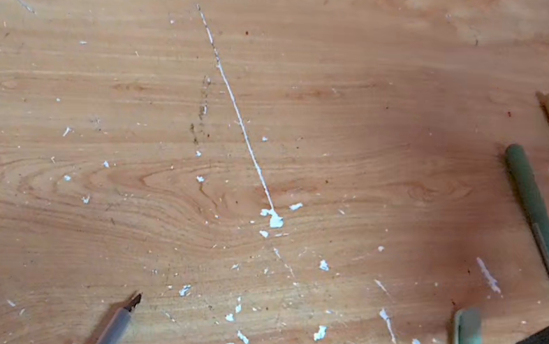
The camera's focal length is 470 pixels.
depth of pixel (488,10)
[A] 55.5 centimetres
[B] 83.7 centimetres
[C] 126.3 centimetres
[A]
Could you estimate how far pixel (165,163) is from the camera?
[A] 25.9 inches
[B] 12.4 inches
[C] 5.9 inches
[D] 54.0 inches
[B]
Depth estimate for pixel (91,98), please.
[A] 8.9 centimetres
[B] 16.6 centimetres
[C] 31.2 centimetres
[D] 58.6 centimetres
[C]
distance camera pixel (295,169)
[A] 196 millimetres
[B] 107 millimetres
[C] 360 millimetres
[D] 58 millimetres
[C]
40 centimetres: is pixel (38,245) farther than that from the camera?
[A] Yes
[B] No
[B]
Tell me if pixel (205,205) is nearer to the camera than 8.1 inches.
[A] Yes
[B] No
[B]
